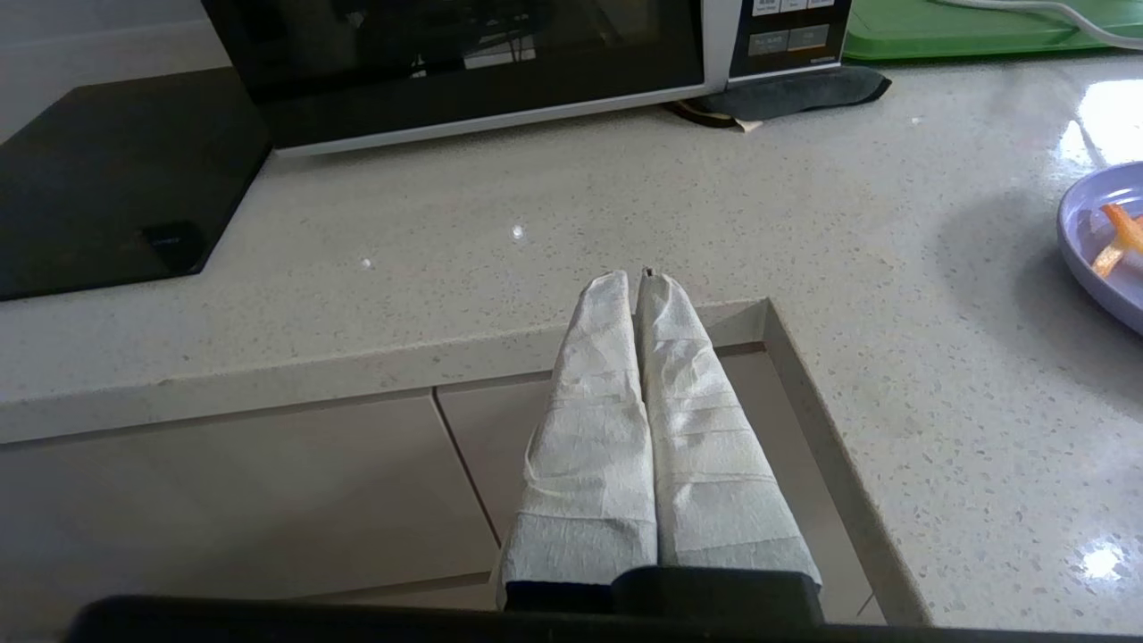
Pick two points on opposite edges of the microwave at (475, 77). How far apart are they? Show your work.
Actual size ≈ 40.0 cm
Opposite edges: (240, 77), (767, 77)
Apparent size = 767 − 240 = 527 px
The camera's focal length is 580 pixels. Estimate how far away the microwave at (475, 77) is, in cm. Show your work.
Depth = focal length × actual size / apparent size = 580 × 40.0 / 527 = 44.0 cm
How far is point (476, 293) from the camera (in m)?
0.356
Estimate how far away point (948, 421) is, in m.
0.266
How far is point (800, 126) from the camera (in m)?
0.448
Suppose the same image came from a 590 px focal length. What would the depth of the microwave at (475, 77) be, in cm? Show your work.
Depth = focal length × actual size / apparent size = 590 × 40.0 / 527 = 44.8 cm
